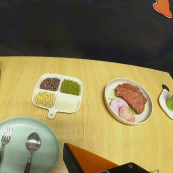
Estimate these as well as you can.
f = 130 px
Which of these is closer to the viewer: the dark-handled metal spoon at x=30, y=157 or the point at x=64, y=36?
The dark-handled metal spoon at x=30, y=157
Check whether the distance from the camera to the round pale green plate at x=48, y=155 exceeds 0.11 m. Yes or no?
Yes
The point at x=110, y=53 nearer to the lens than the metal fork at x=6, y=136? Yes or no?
No
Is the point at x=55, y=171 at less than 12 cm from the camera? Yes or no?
No
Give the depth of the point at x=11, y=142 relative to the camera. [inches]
About 10.5 in
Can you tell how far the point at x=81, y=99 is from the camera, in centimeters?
About 43.2 cm
